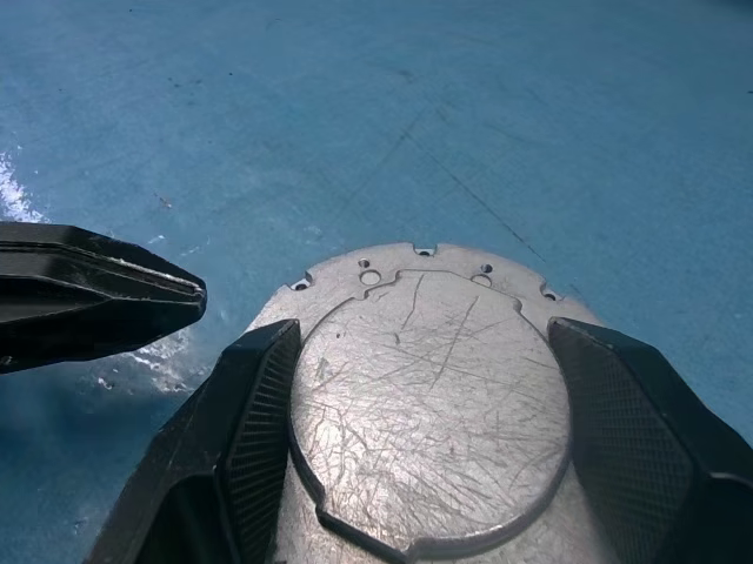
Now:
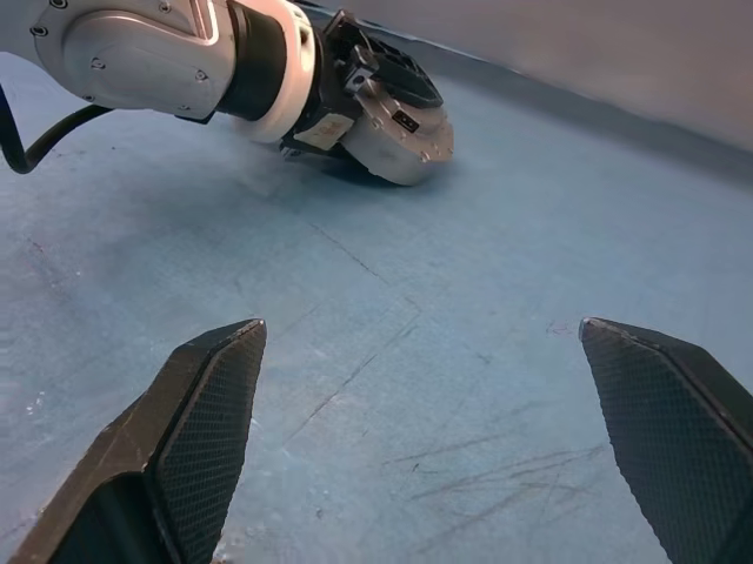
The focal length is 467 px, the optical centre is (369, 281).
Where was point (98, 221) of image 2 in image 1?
[220, 171]
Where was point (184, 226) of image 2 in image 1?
[311, 178]
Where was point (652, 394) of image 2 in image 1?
on the gripper
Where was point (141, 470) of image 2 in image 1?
on the gripper
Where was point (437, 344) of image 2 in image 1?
hidden
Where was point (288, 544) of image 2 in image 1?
out of view
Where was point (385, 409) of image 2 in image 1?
hidden
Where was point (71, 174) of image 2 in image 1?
[190, 109]
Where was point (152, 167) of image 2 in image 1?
[273, 99]
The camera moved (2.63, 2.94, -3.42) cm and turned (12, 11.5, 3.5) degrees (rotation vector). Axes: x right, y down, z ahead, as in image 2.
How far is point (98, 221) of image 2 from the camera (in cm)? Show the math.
Same point in image 1: (220, 171)
Lens distortion: small
Corrected for the turn = (220, 171) rotated by (-12, -11.5, -3.5) degrees = (109, 279)
Disparity in y = 279 - 221 = 58 px
Pixels from centre = 279 - 281 = -2 px
Depth = (focal length × move down - pixels from centre × move ahead) / disparity = (467 × 2.94 - (-2) × (-3.42)) / 58 = (1372.98 - 6.84) / 58 = 1366.14 / 58 = 23.6 cm
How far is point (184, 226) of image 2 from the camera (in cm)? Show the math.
Same point in image 1: (311, 178)
Lens distortion: small
Corrected for the turn = (311, 178) rotated by (-12, -11.5, -3.5) degrees = (211, 282)
Disparity in y = 282 - 226 = 56 px
Pixels from centre = 282 - 281 = 1 px
Depth = (focal length × move down - pixels from centre × move ahead) / disparity = (467 × 2.94 - 1 × (-3.42)) / 56 = (1372.98 - (-3.42)) / 56 = 1376.4 / 56 = 24.6 cm
